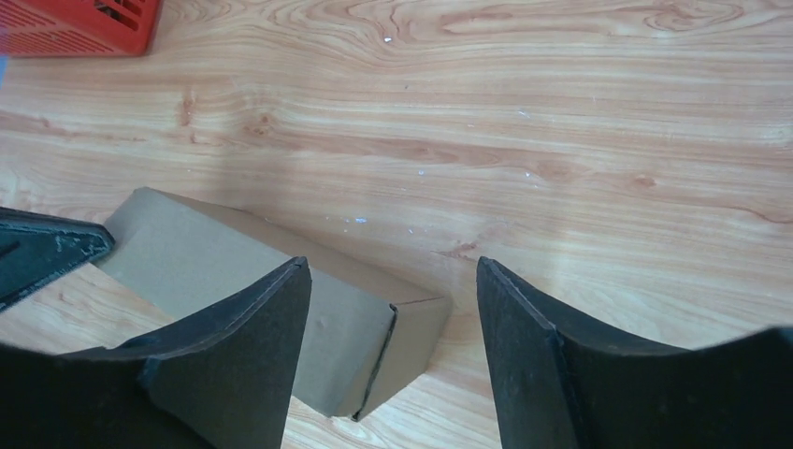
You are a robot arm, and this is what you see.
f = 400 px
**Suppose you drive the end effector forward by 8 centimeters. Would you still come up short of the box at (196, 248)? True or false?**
False.

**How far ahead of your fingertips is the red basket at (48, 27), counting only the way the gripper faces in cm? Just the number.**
26.3

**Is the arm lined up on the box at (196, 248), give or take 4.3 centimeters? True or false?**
False.

